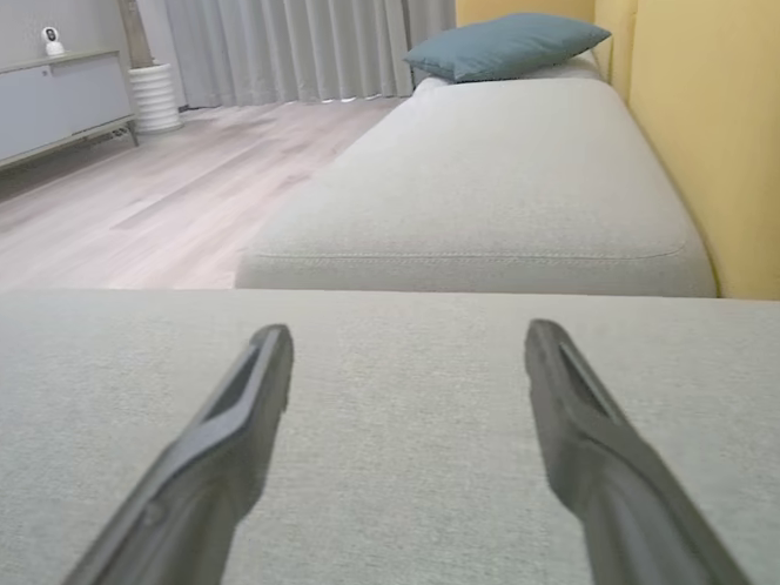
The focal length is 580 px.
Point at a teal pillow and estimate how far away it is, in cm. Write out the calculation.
Location: (496, 49)
Edges: (420, 69), (593, 25)
Apparent size = √((593 − 420)² + (69 − 25)²) = 179 px
Actual size ≈ 51.7 cm
Distance = focal length × actual size / apparent size = 580 × 51.7 / 179 = 167.5 cm
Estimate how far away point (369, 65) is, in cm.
375.4
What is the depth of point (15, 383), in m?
0.408
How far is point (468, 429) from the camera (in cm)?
30.9
